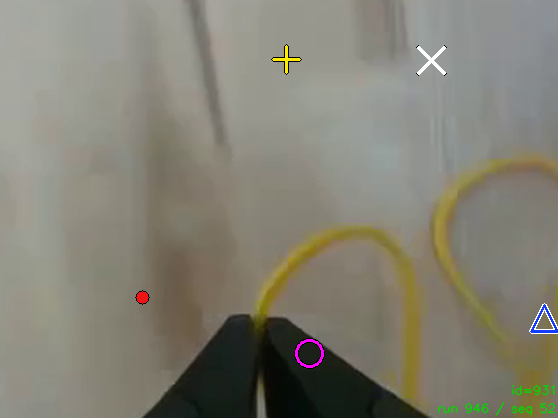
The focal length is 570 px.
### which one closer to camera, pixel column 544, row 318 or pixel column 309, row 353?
pixel column 309, row 353

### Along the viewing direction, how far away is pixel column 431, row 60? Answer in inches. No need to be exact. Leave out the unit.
5

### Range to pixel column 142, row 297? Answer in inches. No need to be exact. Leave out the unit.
5

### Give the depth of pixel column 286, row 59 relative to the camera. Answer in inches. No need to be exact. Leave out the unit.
5

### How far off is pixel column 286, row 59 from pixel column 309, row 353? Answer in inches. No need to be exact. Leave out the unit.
3

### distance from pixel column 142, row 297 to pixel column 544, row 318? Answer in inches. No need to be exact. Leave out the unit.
4

